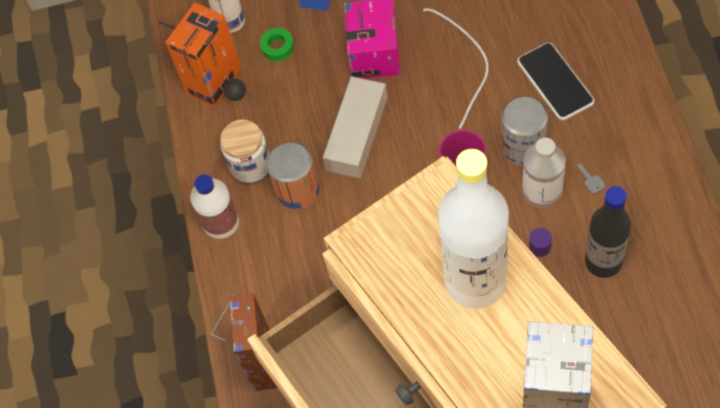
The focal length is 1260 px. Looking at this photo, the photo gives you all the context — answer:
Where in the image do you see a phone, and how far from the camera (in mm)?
(555, 81), 2168 mm

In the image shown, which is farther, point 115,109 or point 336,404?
point 115,109

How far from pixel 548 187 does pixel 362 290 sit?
21.82 inches

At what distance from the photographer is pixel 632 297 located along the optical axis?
6.521 ft

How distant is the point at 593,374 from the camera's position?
1472 mm

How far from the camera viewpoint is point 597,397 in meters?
1.46

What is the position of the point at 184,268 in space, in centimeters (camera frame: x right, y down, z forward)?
(-42.8, 15.7, 308.1)

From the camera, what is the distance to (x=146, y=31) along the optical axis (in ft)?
11.19

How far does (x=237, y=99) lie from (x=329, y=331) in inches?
24.67

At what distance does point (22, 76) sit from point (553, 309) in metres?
2.24

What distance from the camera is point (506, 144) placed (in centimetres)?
207.1

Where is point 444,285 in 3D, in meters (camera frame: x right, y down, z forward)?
(0.103, 0.099, 1.540)

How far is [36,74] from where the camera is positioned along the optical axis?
3.38m

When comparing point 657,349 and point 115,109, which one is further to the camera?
point 115,109

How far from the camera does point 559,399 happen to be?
129.7 cm

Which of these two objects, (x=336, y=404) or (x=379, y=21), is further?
(x=379, y=21)

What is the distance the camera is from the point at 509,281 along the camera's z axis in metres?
1.53

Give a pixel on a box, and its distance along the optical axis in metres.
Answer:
(242,330), 1.829 metres

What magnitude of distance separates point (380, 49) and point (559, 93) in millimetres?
314
